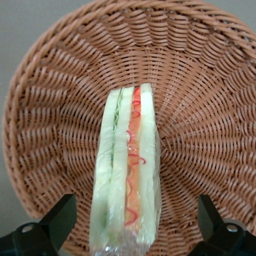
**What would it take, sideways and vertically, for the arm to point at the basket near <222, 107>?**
right: 0.091 metres / up: 0.066 metres

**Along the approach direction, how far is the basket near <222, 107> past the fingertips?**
approximately 0.085 metres

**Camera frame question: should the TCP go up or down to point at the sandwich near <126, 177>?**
up

